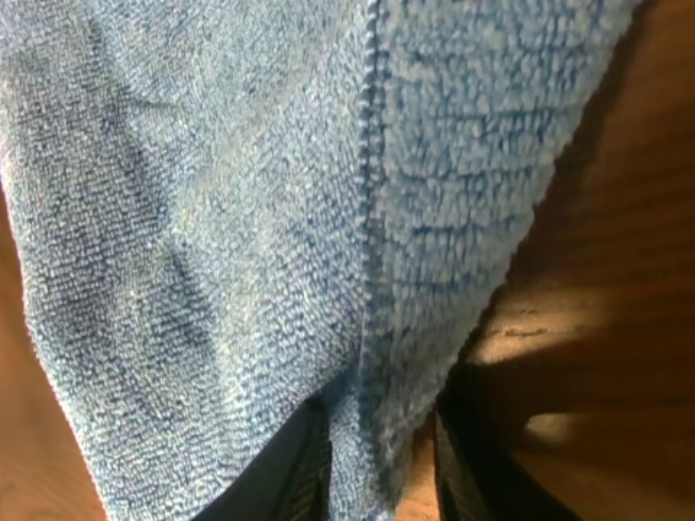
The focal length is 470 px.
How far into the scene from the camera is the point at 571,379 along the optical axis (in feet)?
0.244

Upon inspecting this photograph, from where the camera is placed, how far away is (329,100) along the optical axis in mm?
85

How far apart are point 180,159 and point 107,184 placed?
0.073 feet

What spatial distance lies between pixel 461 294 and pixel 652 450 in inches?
1.46

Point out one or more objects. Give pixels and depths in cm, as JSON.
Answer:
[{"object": "pinched hem", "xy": [372, 217], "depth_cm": 7.7}]

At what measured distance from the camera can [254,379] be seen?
0.327 feet

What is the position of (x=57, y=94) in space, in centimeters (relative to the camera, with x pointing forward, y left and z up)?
(13.5, 8.1, 4.6)

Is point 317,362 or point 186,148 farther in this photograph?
point 186,148

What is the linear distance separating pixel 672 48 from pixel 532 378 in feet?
0.175

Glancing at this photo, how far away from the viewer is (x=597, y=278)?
69 mm

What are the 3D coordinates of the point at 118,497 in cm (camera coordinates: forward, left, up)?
(11.8, 5.6, -5.8)

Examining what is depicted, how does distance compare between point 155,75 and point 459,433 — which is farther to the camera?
point 155,75

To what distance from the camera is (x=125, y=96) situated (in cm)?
13.2

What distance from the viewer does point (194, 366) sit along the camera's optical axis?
4.50 inches

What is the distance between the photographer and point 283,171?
0.310ft

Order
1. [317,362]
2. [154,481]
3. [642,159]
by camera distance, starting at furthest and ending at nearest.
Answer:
[154,481] → [317,362] → [642,159]

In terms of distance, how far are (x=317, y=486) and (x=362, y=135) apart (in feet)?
0.206

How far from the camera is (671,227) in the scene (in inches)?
2.43
